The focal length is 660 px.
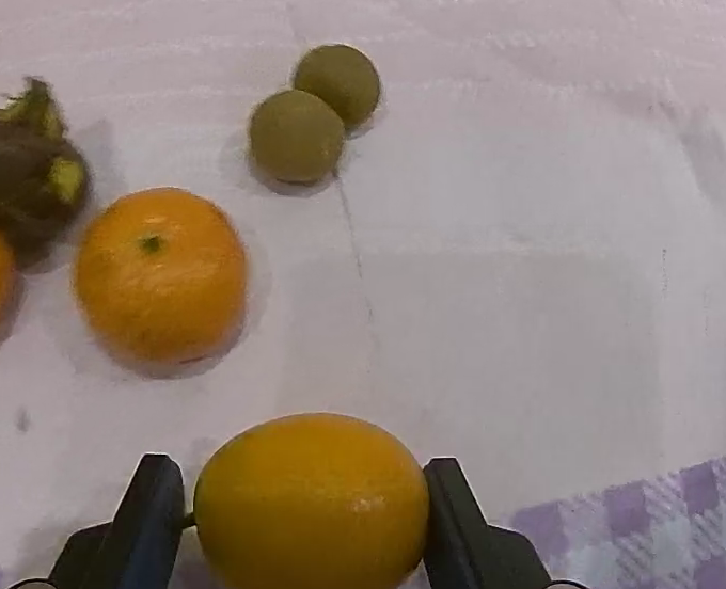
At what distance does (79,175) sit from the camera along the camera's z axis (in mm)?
143

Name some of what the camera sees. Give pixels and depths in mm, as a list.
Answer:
- orange fruit [310, 513]: 95 mm
- tablecloth [561, 219]: 187 mm
- dark mangosteen [10, 171]: 127 mm

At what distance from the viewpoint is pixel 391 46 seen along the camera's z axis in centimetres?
20.5

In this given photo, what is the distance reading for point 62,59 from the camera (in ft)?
0.593

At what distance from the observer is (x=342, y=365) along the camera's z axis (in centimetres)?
15.4

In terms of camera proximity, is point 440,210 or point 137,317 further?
point 440,210

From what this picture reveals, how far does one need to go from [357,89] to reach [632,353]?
0.341 feet

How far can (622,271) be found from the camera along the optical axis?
18.3 centimetres

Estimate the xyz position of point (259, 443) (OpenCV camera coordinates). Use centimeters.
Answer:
(-1.6, 2.4, 10.2)

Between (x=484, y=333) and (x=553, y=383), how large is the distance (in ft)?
0.073

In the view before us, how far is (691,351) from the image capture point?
0.176 m

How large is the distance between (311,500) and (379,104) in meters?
0.132

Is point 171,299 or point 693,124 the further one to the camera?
point 693,124

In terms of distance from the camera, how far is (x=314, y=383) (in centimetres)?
15.1

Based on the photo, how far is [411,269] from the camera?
0.170 m

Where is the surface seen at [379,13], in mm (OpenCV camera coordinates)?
(7, -96, 213)

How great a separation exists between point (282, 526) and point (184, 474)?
0.162 feet

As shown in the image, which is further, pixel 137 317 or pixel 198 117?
pixel 198 117
